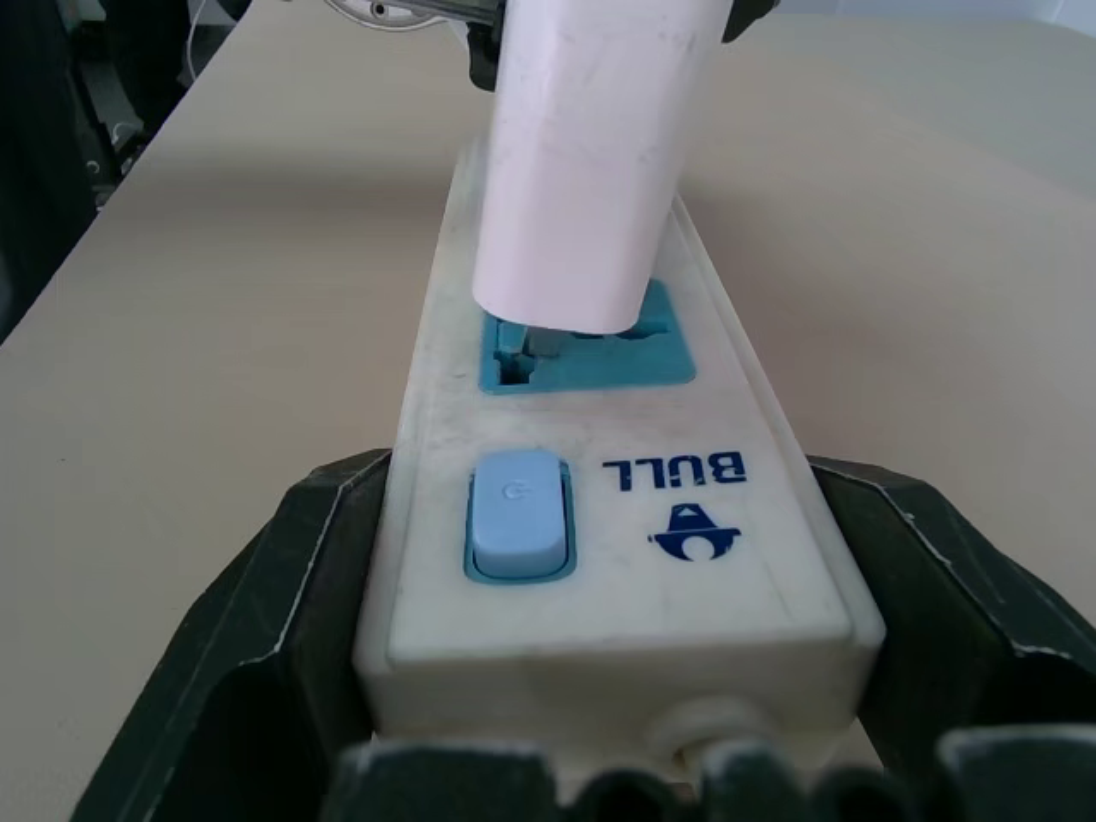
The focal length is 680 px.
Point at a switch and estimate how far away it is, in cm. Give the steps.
Location: (519, 514)
Opposite edges: (470, 514), (564, 514)
Apparent size = 564 - 470 = 94 px
Physical size ≈ 1.1 cm
Depth = focal length * physical size / apparent size = 680 * 1.1 / 94 = 8.0 cm
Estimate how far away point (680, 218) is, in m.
0.145
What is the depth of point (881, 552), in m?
0.072
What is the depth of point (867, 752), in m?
0.092
